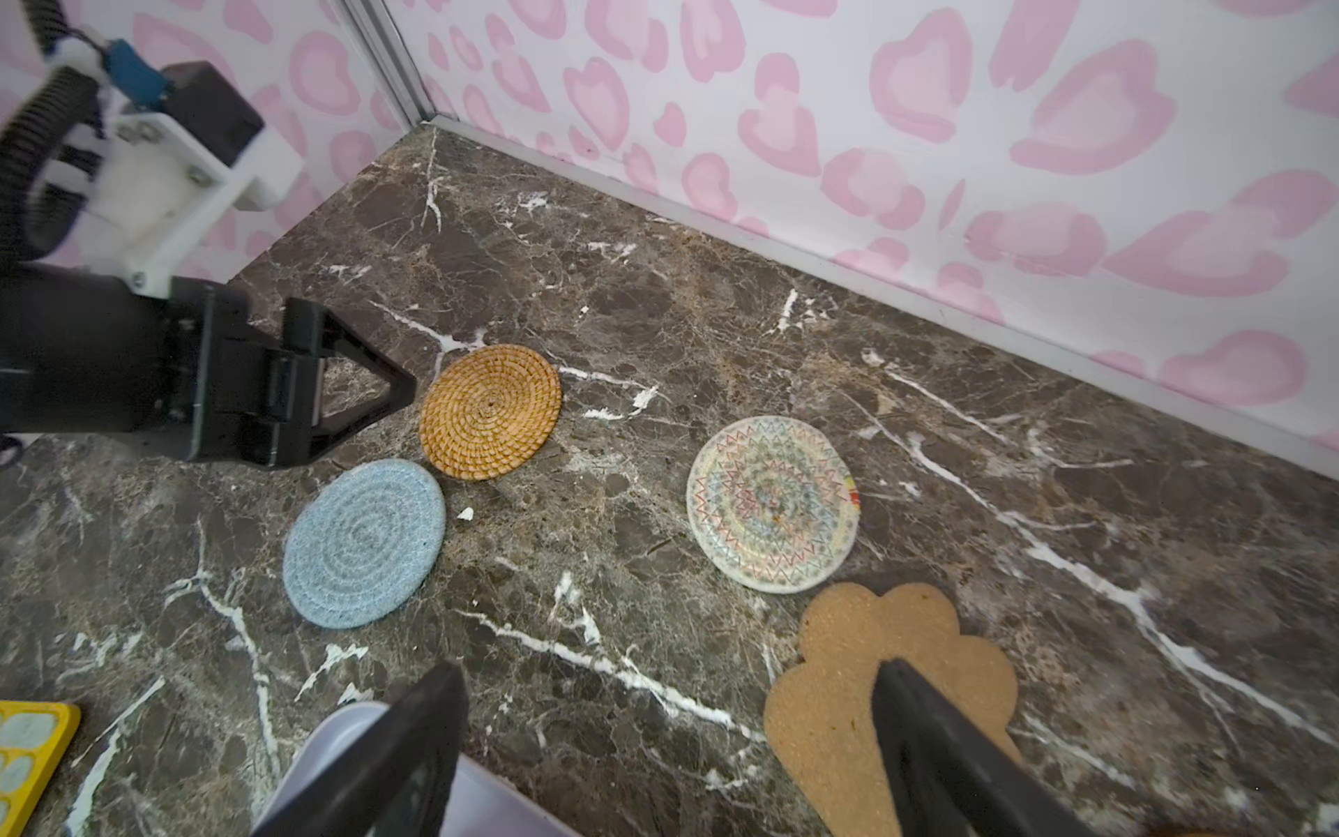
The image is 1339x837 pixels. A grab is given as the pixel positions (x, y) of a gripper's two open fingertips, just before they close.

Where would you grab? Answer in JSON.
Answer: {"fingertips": [[324, 710], [347, 763]]}

